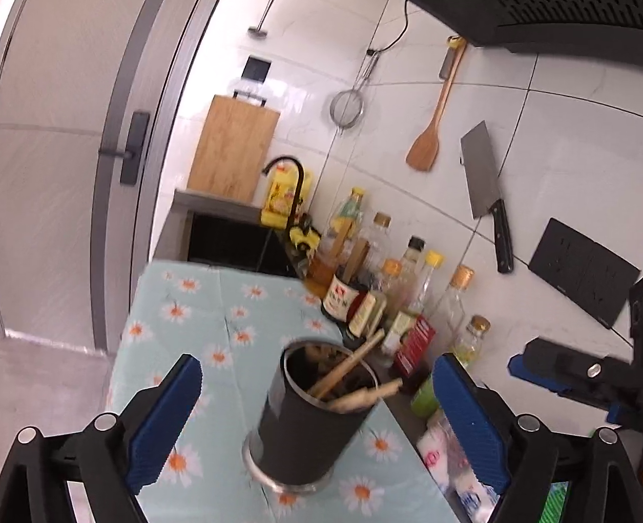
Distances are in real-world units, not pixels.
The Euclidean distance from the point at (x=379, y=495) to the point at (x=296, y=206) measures 36.7 inches.
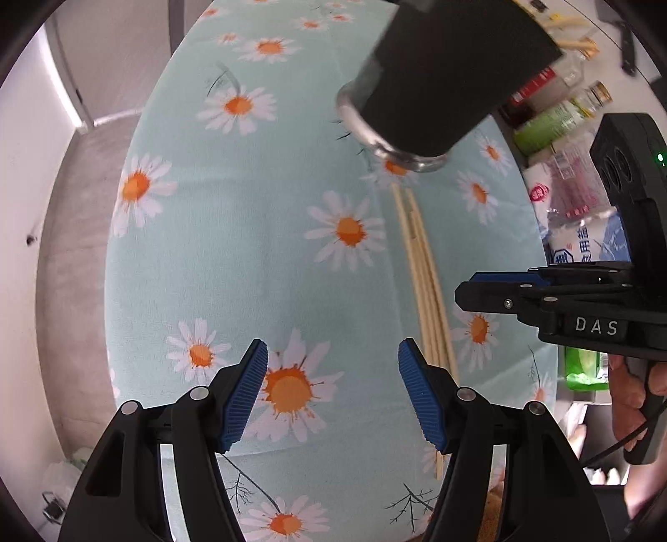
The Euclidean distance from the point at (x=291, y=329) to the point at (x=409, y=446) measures 4.7 inches.
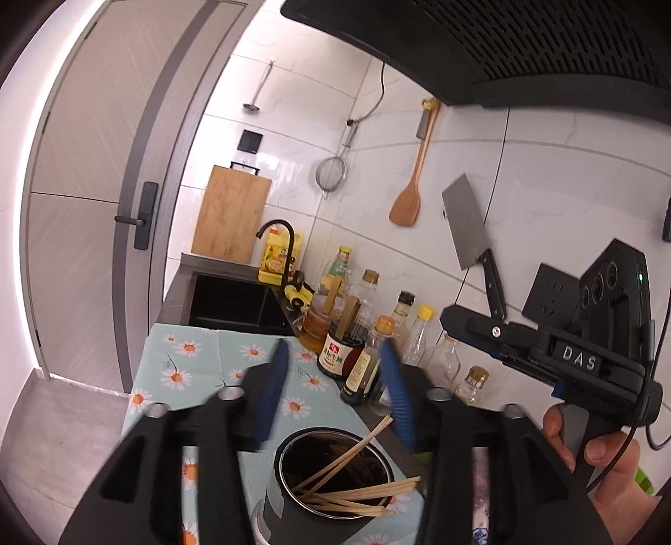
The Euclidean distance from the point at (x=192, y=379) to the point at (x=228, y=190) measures 29.4 inches.
